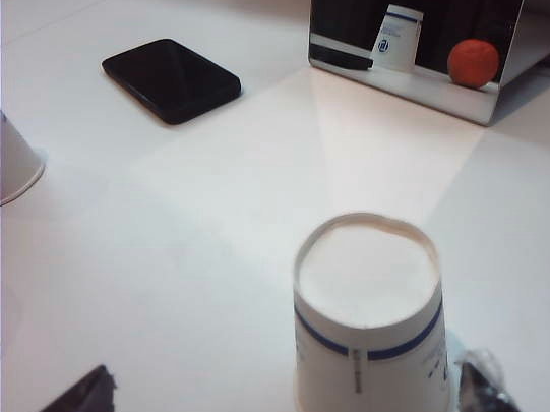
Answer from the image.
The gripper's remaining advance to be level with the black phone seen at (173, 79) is 36.8 cm.
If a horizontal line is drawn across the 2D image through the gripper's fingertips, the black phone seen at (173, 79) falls above it.
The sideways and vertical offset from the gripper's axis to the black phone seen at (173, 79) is 15.0 cm left and 6.0 cm down.
